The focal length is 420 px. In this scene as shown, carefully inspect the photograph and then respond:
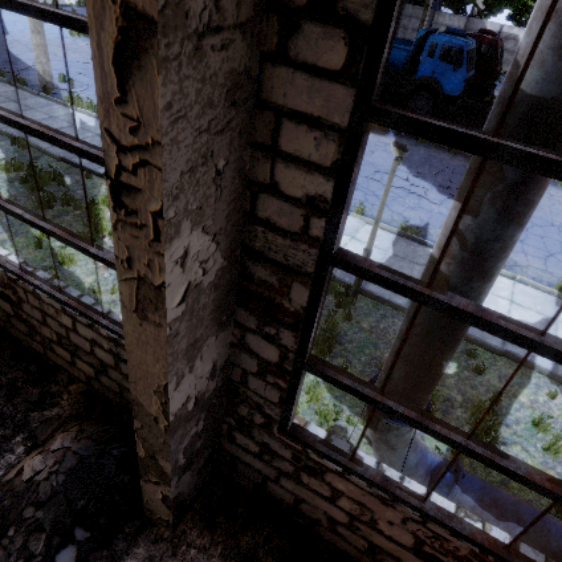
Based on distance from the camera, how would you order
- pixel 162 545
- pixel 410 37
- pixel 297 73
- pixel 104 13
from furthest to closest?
pixel 410 37 → pixel 162 545 → pixel 297 73 → pixel 104 13

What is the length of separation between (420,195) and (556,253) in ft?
13.8

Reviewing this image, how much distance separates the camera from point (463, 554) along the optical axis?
141 inches

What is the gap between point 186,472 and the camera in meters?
4.12

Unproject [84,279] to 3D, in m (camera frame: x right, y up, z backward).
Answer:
(-3.75, 0.04, -8.19)

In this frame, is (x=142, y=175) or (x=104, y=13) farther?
(x=142, y=175)

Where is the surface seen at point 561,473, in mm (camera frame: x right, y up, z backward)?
(4176, -2870, -6216)

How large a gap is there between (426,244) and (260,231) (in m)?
8.97

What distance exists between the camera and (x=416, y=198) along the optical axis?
1345cm

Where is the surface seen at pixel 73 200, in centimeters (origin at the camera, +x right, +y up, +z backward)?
(-496, 192, -1028)

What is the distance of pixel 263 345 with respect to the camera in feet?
11.7

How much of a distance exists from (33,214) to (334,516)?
14.7 feet

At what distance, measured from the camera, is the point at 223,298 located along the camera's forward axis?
327cm

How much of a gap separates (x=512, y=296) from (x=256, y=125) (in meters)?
9.17

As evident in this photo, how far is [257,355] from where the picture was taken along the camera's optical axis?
12.1 ft

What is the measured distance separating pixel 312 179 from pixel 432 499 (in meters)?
3.08

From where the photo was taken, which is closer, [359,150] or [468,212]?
[359,150]

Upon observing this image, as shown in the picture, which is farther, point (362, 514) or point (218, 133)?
point (362, 514)

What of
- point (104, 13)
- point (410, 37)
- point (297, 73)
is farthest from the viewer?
point (410, 37)

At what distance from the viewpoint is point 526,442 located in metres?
6.59

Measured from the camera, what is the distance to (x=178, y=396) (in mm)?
3276

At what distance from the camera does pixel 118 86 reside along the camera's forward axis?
1960 millimetres

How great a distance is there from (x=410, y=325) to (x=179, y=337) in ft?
7.33
